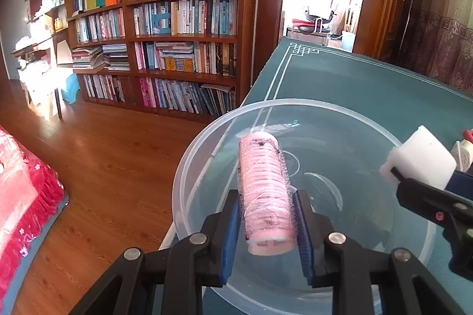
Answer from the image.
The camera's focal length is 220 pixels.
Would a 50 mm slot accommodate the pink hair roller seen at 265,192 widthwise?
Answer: yes
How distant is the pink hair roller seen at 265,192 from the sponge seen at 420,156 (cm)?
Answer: About 10.5 cm.
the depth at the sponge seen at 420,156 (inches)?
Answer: 4.8 in, roughly.
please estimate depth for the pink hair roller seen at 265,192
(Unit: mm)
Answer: Depth: 105 mm.
